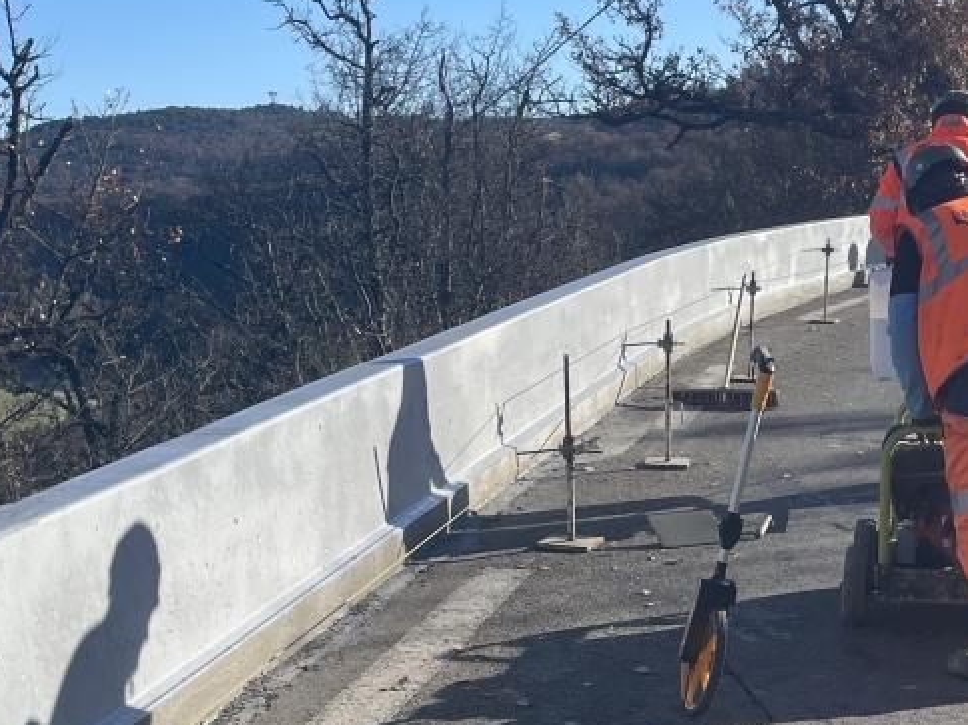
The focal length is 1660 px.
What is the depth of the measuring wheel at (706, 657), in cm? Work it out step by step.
Opposite edges: (722, 611), (687, 715)
Real size ≈ 32.1 cm
Apparent size = √((722 − 687)² + (715 − 611)²) = 110 px
Distance = focal length × real size ÷ apparent size = 1660 × 32.1 ÷ 110 = 484.4 cm
